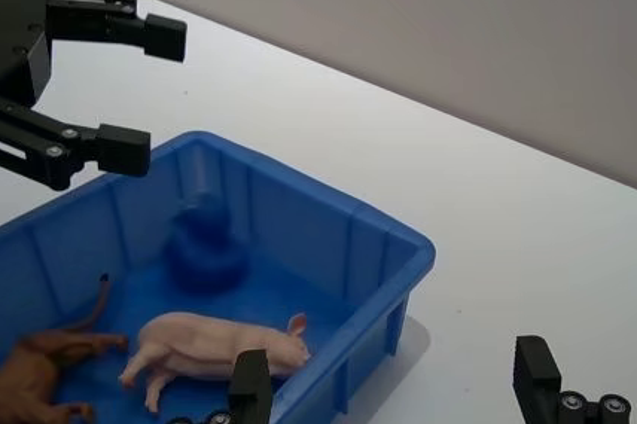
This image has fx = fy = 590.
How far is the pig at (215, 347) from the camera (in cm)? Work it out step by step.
Actual span ~ 9.3 cm
Edges: (121, 374), (306, 322)
Span in pixels = sqrt((306 - 121)**2 + (374 - 322)**2) = 192 px
Depth = focal length * actual span / span in pixels = 590 * 9.3 / 192 = 28.6 cm
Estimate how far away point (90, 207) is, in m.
0.305
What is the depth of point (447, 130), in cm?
54.0
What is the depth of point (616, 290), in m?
0.398
